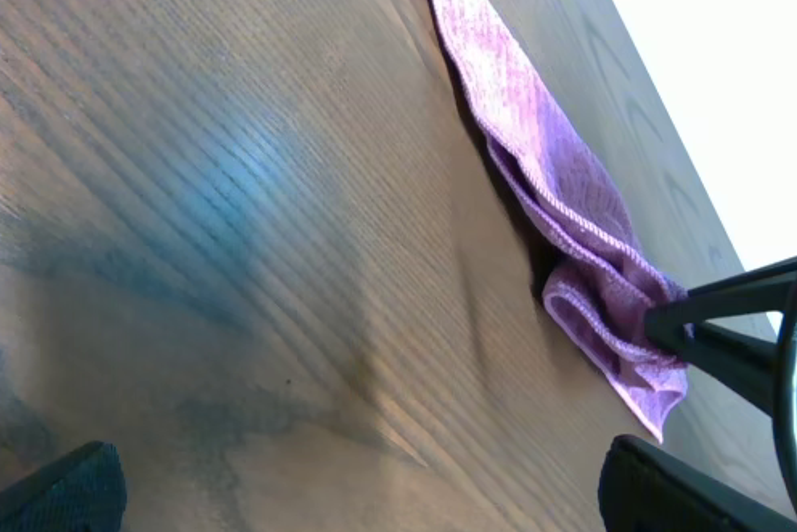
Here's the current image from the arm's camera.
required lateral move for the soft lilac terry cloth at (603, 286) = Right
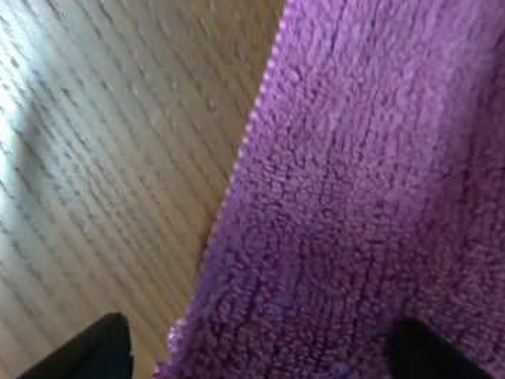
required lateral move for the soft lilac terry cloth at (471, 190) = Right
